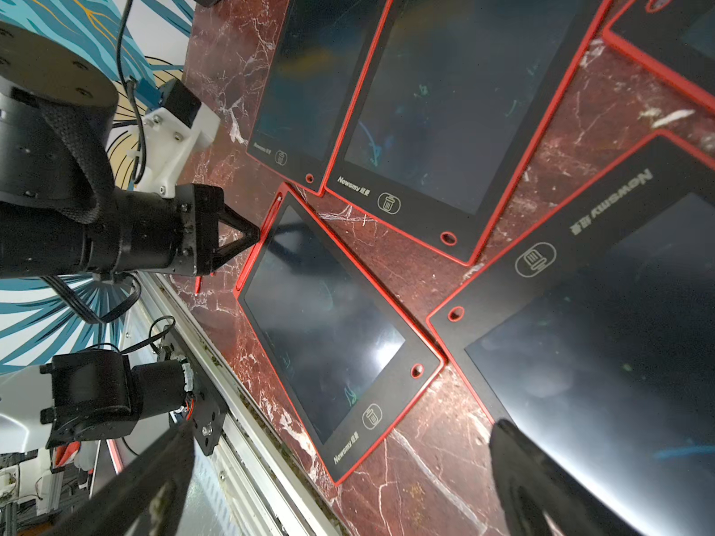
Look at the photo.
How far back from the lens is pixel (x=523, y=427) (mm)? Around 170 millimetres.
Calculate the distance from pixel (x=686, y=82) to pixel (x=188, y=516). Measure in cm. That's roughly 59.3 centimetres.
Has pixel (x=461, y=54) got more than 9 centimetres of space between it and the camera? yes
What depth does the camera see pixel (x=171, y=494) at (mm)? Maybe 81 millimetres.
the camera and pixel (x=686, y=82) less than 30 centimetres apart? yes
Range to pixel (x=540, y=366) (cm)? Around 16.6 centimetres.
